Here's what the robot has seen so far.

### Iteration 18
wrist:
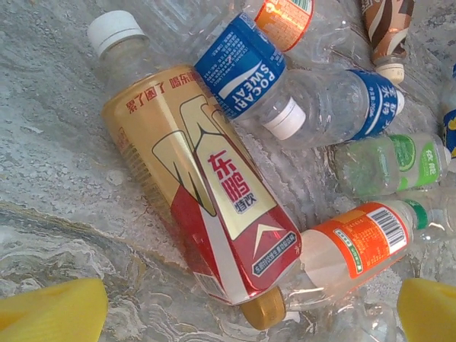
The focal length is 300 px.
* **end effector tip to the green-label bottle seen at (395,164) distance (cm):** 23.5
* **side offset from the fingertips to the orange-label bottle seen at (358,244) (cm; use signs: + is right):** 8.2
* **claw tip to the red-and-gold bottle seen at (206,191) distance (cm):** 7.9

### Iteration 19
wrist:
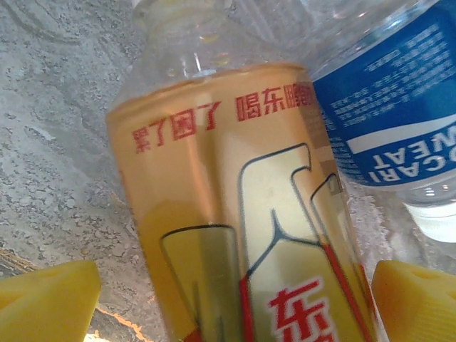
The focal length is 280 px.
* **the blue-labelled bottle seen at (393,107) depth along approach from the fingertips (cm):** 1.5
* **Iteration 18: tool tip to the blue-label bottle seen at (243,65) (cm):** 15.0
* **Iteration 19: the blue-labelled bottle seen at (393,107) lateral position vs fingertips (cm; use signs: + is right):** 4.7
